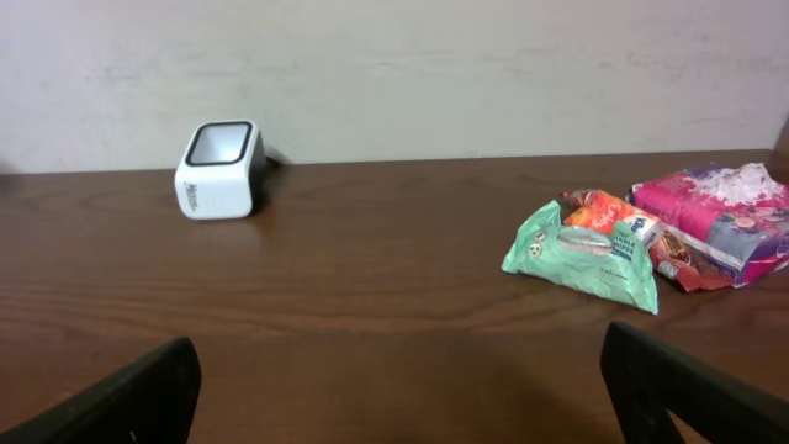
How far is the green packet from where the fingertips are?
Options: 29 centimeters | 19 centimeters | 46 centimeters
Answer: 29 centimeters
